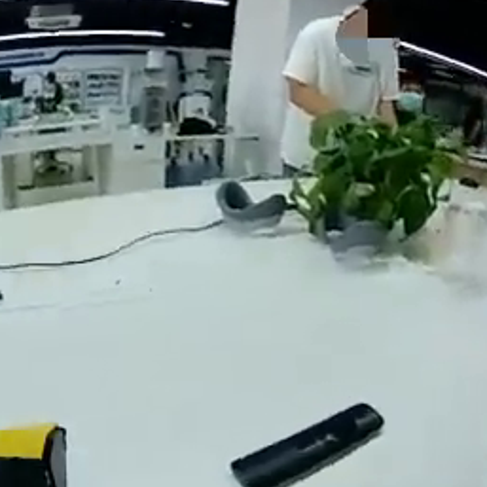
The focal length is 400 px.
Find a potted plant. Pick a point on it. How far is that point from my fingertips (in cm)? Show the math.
Where the fingertips would meet: at (284, 390), depth ≈ 12.4 cm
Potted plant: at (378, 175), depth ≈ 77.3 cm
Forward = object depth - fingertip depth = 77.3 - 12.4 = 64.9 cm
Right of the fingertips ≈ 17.3 cm
Down from the fingertips ≈ -17.1 cm
Straight-line distance = sqrt(forward^2 + right^2 + down^2) = sqrt(64.9^2 + 17.3^2 + (-17.1)^2) = 69.3 cm
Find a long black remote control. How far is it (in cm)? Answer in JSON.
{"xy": [268, 468], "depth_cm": 28.6}
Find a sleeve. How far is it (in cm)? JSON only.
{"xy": [302, 59], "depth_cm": 146.4}
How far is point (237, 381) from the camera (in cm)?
41.1
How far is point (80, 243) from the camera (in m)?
0.735
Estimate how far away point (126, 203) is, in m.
1.021
